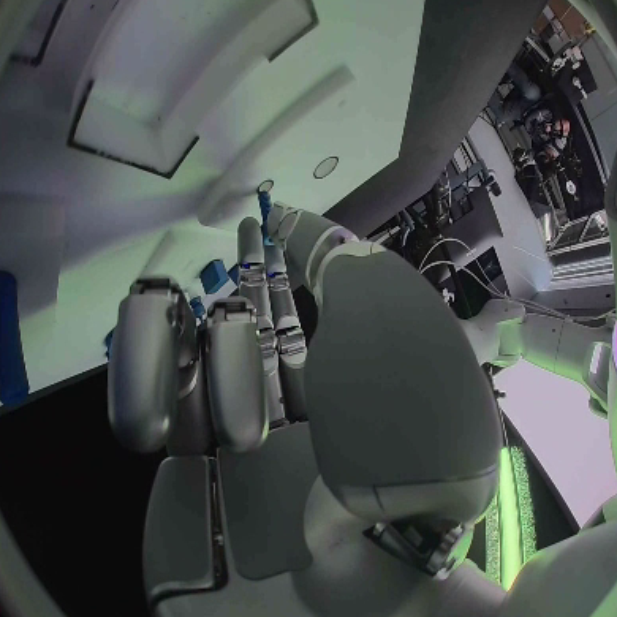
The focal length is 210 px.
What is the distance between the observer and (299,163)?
132 mm

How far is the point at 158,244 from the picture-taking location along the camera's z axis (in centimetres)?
11.8

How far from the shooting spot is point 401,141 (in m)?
0.191

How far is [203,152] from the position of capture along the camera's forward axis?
0.085m

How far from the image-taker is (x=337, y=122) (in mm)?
116

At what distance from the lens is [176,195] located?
0.315 ft

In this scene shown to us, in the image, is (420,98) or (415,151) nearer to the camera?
(420,98)

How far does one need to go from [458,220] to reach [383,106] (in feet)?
4.862

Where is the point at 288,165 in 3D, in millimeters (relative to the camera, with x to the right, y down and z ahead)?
(-14, -74, 126)

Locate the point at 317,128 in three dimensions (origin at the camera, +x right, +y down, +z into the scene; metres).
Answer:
(0.004, -0.086, 0.110)

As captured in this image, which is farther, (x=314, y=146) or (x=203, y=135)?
(x=314, y=146)

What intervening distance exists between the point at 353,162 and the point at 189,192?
146 millimetres

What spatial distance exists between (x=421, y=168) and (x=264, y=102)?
35.2cm

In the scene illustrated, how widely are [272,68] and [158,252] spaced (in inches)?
4.44

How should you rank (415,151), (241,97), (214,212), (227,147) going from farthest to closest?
(415,151) > (214,212) > (227,147) > (241,97)

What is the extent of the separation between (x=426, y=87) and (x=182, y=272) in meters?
0.238

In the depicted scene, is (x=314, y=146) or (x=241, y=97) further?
(x=314, y=146)

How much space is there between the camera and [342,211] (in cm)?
29.7

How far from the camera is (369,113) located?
0.409 ft

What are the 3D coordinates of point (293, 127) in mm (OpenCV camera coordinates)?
(-9, -76, 97)

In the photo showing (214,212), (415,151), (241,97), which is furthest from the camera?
(415,151)

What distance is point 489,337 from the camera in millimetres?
323
